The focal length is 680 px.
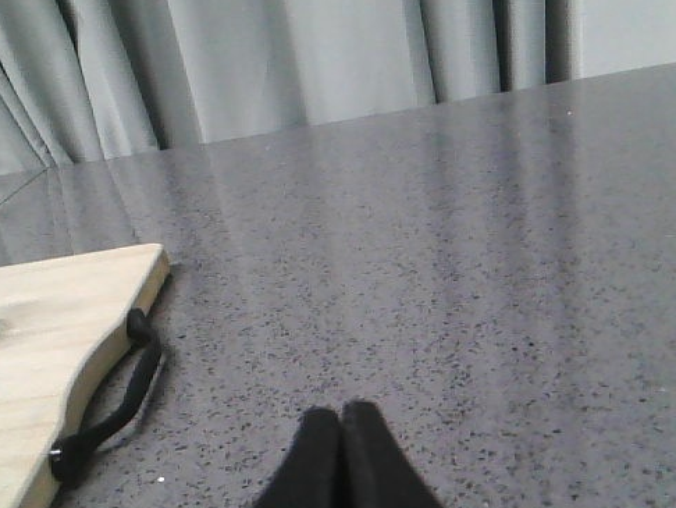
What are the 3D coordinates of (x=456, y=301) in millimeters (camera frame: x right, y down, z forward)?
(57, 23, 325)

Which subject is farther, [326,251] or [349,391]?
[326,251]

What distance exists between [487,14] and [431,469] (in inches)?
22.45

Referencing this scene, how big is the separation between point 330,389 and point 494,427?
7.0cm

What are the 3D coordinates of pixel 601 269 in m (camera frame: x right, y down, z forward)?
(0.128, 0.007, 0.330)

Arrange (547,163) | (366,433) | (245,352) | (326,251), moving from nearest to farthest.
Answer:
(366,433)
(245,352)
(326,251)
(547,163)

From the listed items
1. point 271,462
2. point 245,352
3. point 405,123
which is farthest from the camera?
point 405,123

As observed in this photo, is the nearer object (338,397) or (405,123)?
(338,397)

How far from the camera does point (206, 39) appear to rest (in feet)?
2.253

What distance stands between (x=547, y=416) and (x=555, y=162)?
0.936 feet

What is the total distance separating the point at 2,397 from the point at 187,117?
49.2cm

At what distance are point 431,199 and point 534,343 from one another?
0.631ft

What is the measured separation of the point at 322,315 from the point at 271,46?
1.458ft

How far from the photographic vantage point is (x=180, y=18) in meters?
0.675

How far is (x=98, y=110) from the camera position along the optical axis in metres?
0.722

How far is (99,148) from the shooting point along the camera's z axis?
742 millimetres

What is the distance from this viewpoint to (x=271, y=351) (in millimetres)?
313

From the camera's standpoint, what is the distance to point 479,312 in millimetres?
312

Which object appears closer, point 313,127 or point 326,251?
point 326,251

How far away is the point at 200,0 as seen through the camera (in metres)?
0.672

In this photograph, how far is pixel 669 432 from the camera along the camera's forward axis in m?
0.223

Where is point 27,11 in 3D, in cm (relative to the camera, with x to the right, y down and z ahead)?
(-30.5, -23.7, 68.4)

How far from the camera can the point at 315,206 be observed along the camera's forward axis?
0.487 metres
